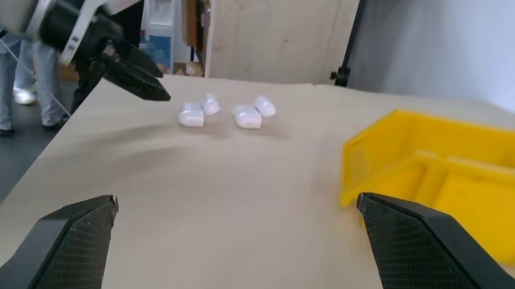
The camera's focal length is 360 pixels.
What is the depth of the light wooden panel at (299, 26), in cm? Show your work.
Actual span ≈ 41.1 cm
Edge pixels: (209, 25), (352, 28)
Span in the image = √((352 - 209)² + (28 - 25)²) = 143 px
Depth = focal length · actual span / span in the image = 360 · 41.1 / 143 = 103.5 cm
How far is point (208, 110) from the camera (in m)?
0.459
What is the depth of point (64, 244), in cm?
6.9
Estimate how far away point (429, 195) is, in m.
0.259
